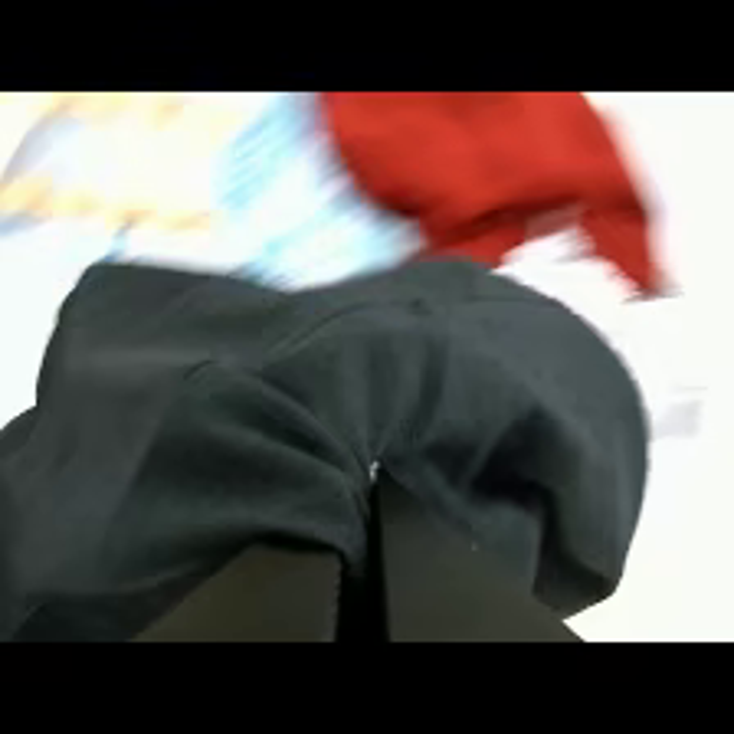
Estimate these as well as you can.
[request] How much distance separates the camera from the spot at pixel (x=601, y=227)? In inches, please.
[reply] 25.5 inches
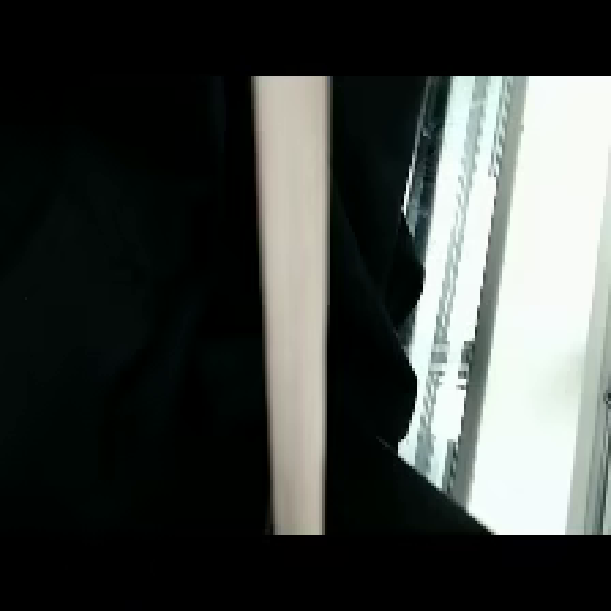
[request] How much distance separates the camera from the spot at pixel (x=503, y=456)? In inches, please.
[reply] 13.7 inches
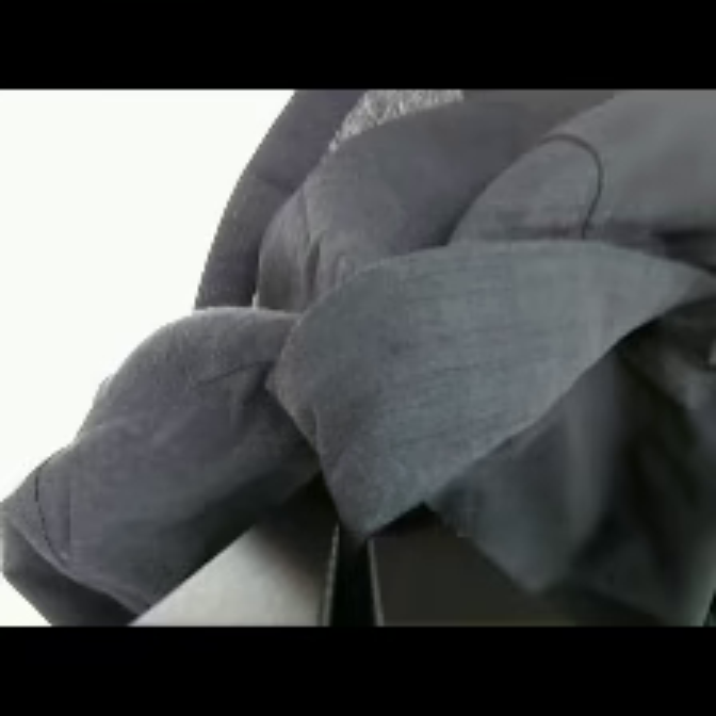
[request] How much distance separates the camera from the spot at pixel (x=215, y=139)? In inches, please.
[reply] 12.1 inches
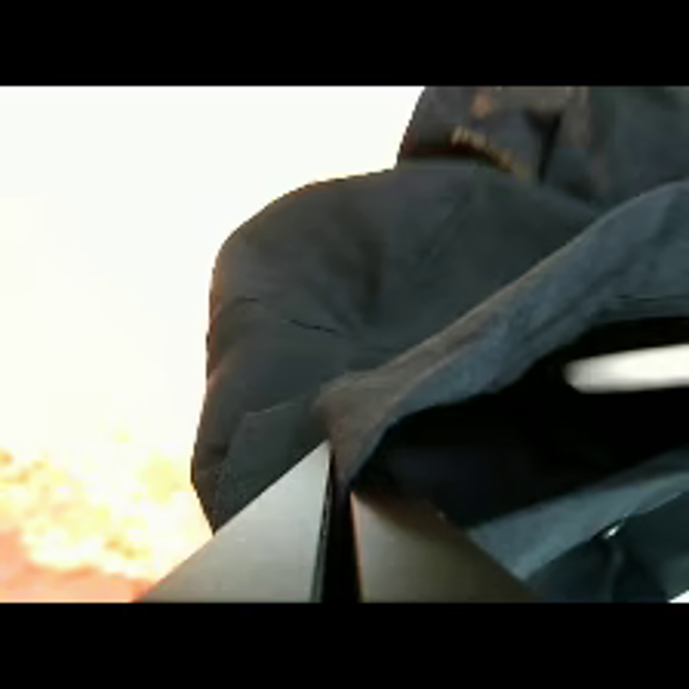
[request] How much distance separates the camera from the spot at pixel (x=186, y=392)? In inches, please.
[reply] 14.8 inches
